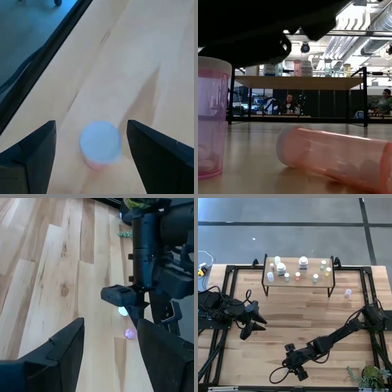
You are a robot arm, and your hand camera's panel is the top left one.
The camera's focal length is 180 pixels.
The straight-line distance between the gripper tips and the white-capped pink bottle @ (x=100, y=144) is 11 millimeters.
